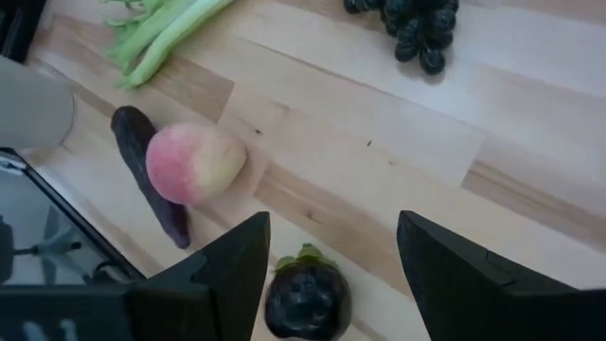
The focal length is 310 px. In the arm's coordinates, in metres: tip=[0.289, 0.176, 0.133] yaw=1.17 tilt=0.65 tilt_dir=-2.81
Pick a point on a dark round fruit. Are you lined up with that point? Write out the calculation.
Dark round fruit: at (432, 61)
Spot straight below the gripper: (406, 212)
Gap right in the picture ~ 0.024 m
Gap up in the picture ~ 0.110 m
Picture right, in the arm's axes = (cos(yaw), sin(yaw)) = (cos(1.17), sin(1.17)) = (0.390, 0.921)
Picture up, in the arm's axes = (-sin(yaw), cos(yaw)) = (-0.921, 0.390)
Move = gap right * picture right + gap up * picture up = 0.024 * (0.390, 0.921) + 0.110 * (-0.921, 0.390) = (-0.092, 0.065) m
New position = tip + move = (0.289, 0.176) + (-0.092, 0.065) = (0.197, 0.241) m
Distance to move = sqrt((-0.092)**2 + 0.065**2) = 0.113 m
Lined up (within 0.02 m)? 0.113 >= 0.02, so no
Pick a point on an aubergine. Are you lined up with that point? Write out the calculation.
Aubergine: at (133, 129)
Spot straight below the gripper: (406, 212)
Gap right in the picture ~ -0.261 m
Gap up in the picture ~ 0.083 m
Picture right, in the arm's axes = (cos(yaw), sin(yaw)) = (cos(1.17), sin(1.17)) = (0.390, 0.921)
Picture up, in the arm's axes = (-sin(yaw), cos(yaw)) = (-0.921, 0.390)
Move = gap right * picture right + gap up * picture up = -0.261 * (0.390, 0.921) + 0.083 * (-0.921, 0.390) = (-0.178, -0.208) m
New position = tip + move = (0.289, 0.176) + (-0.178, -0.208) = (0.111, -0.032) m
Distance to move = sqrt((-0.178)**2 + (-0.208)**2) = 0.274 m
Lined up (within 0.02 m)? 0.274 >= 0.02, so no
